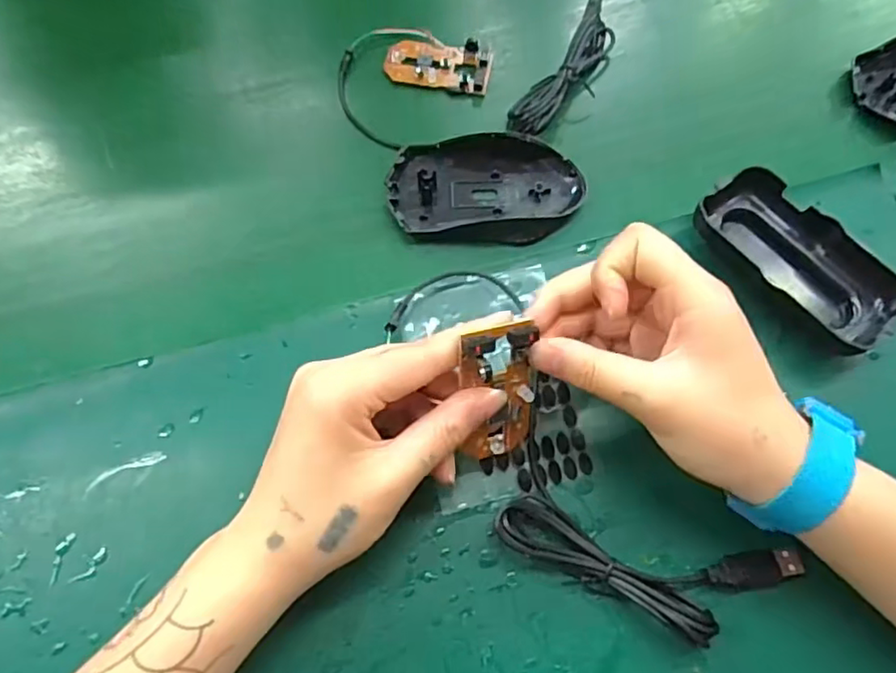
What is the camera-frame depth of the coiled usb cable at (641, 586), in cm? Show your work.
Opposite edges: (518, 449), (806, 571)
Physical size across the line of sight ≈ 14.3 cm
Size in pixels = sqrt((806 - 518)^2 + (571 - 449)^2) = 313 px
Focal length ≈ 620 px
Distance from the camera = focal length * physical size / size in pixels = 620 * 14.3 / 313 = 28.3 cm
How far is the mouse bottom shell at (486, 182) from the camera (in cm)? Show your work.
Opposite edges: (385, 181), (587, 192)
Physical size across the line of sight ≈ 12.0 cm
Size in pixels = sqrt((587 - 385)^2 + (192 - 181)^2) = 202 px
Distance from the camera = focal length * physical size / size in pixels = 620 * 12.0 / 202 = 36.8 cm
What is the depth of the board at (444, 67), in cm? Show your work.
Opposite edges: (384, 58), (491, 71)
Physical size across the line of sight ≈ 7.1 cm
Size in pixels = sqrt((491 - 384)^2 + (71 - 58)^2) = 108 px
Distance from the camera = focal length * physical size / size in pixels = 620 * 7.1 / 108 = 40.8 cm
